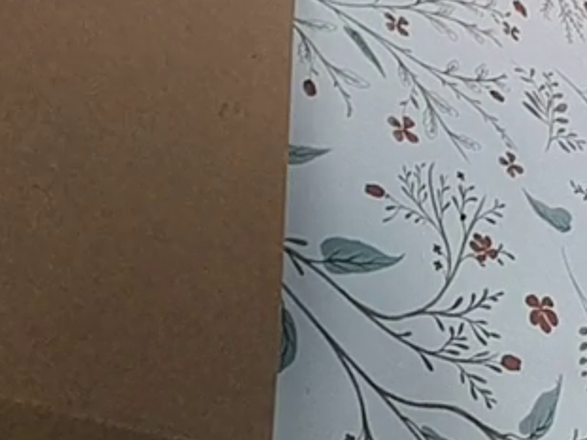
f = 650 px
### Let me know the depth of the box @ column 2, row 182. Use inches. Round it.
4in

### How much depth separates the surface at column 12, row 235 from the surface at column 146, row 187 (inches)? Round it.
1in

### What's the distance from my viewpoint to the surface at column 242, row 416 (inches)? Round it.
5in

